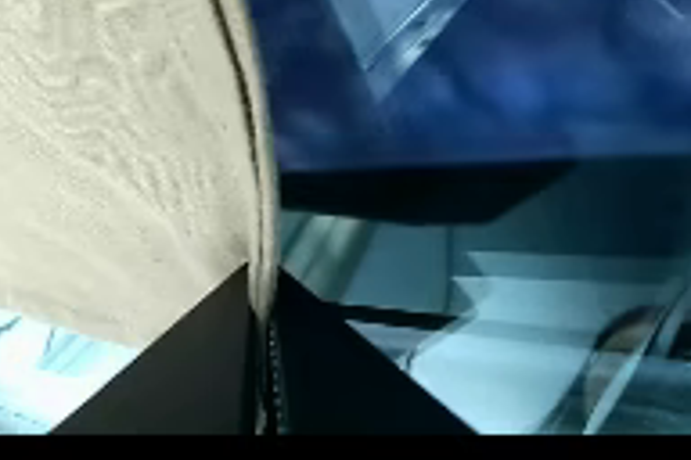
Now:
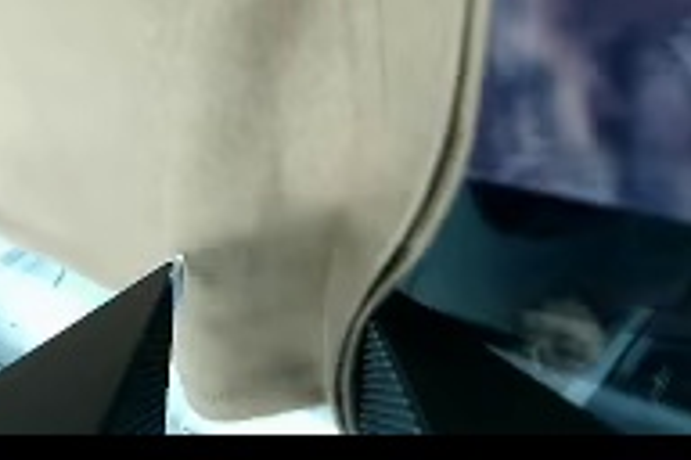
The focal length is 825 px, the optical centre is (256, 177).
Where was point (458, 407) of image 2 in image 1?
moved
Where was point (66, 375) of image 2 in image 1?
on the gripper
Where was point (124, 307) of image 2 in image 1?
on the gripper
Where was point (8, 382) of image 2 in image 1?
on the gripper
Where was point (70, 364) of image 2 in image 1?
on the gripper
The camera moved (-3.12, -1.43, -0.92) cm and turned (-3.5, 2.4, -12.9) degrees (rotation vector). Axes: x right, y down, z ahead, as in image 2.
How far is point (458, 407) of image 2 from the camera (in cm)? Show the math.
In image 1: it moved, so can't triangulate
Estimated depth ~ 13.1 cm
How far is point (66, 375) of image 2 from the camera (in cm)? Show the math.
In image 1: it moves with the camera, so can't triangulate
Estimated depth ~ 13.9 cm
